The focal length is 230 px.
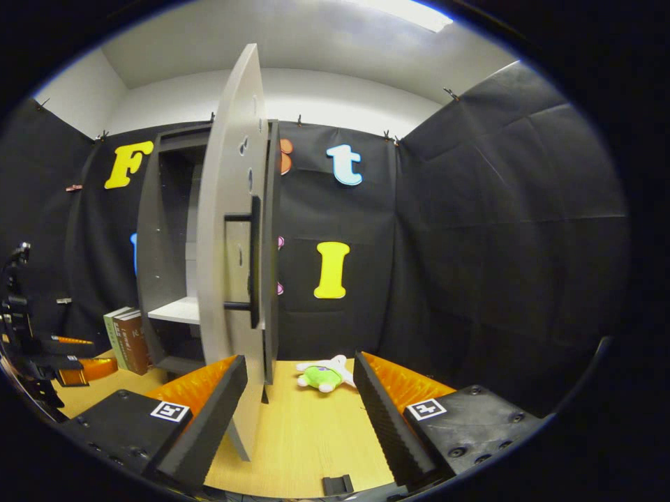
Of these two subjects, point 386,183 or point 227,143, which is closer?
point 227,143

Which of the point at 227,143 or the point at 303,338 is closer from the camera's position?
the point at 227,143

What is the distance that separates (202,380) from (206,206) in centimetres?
14.9

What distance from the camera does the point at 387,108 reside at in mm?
1345

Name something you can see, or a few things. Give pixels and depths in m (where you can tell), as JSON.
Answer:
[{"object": "plush toy", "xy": [324, 374], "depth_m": 0.658}, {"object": "cabinet", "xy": [164, 251], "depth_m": 0.486}, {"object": "table", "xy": [303, 446]}]

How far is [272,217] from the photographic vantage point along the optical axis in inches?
20.37

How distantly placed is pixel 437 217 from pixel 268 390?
1.00 m

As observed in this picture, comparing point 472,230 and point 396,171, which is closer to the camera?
point 472,230

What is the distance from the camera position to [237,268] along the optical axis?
243 millimetres

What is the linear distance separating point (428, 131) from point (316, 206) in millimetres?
696

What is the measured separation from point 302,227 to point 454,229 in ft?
2.15

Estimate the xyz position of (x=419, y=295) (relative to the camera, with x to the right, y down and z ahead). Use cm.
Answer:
(38.9, 22.3, 96.0)

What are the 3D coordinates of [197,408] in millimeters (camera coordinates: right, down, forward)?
(-57, 81, 62)

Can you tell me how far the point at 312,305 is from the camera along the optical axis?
3.403ft

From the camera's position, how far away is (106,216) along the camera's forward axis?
64.2cm

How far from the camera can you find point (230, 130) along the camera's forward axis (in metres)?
0.18

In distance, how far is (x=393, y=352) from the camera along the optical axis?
105.2cm

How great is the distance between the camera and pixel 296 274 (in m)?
1.01
